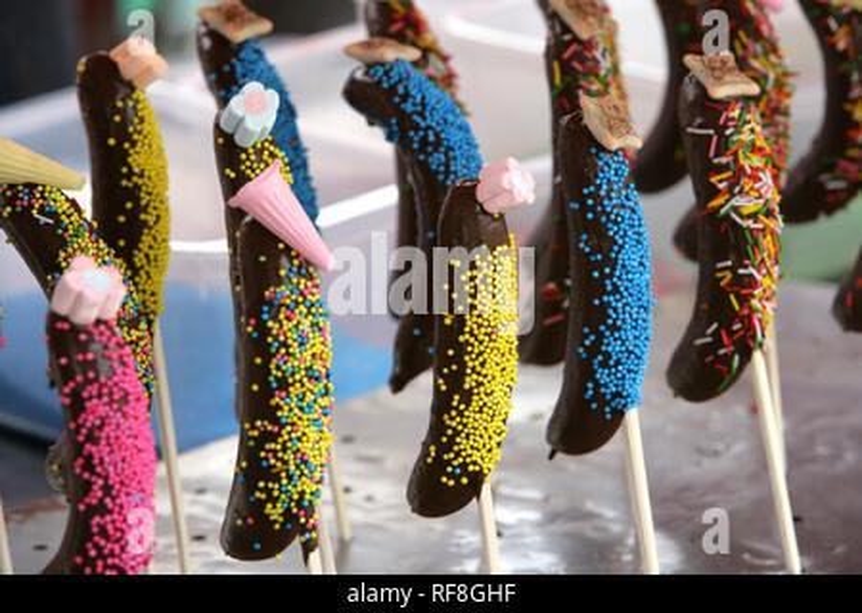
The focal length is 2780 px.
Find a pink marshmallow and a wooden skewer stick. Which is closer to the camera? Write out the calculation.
Pink marshmallow: at (282, 215), depth ~ 120.7 cm
Wooden skewer stick: at (171, 454), depth ~ 145.0 cm
Compare the depths: 120.7 < 145.0
Answer: pink marshmallow
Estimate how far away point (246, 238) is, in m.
1.217
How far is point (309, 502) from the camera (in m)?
1.268
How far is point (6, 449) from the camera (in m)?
1.715
